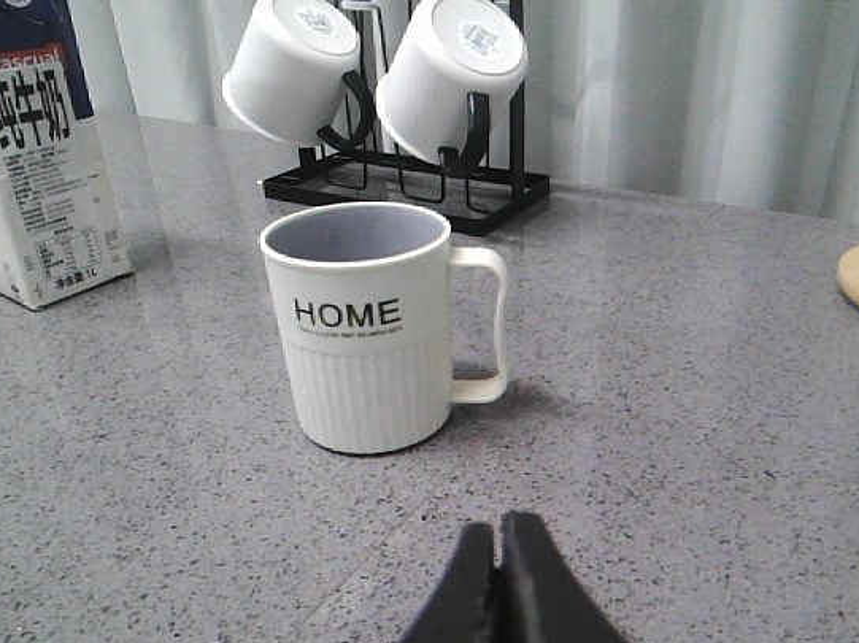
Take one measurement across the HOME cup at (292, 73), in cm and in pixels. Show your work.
True size ≈ 10.3 cm
Edge pixels: (227, 73), (358, 73)
Size in the image = 358 − 227 = 131 px
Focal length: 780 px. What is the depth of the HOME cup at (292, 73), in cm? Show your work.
Distance from the camera = focal length × true size ÷ size in the image = 780 × 10.3 ÷ 131 = 61.3 cm
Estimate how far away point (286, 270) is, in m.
0.32
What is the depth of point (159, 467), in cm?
35.8
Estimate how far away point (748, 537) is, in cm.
31.1
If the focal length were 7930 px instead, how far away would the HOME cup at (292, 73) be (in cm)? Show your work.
Distance from the camera = focal length × true size ÷ size in the image = 7930 × 10.3 ÷ 131 = 623.5 cm
